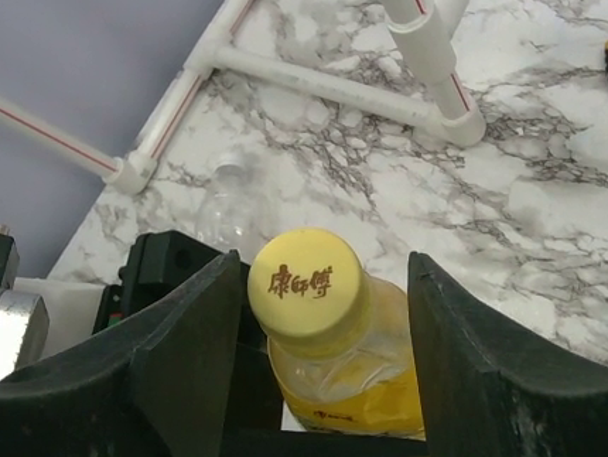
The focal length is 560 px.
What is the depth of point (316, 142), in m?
0.583
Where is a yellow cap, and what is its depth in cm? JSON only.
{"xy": [308, 297], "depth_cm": 13.4}
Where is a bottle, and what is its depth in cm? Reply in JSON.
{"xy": [334, 320], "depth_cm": 13.1}
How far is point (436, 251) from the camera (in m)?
0.477
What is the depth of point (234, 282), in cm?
13.7
